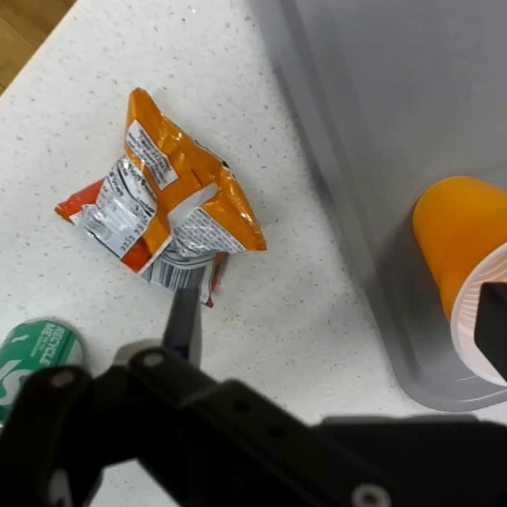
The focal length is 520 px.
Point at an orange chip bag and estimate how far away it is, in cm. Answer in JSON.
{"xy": [167, 213], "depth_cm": 29.4}
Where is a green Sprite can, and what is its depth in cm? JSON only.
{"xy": [42, 346], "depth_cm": 34.9}
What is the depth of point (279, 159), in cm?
33.0
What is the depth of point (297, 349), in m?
0.393
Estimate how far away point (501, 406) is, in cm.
41.9
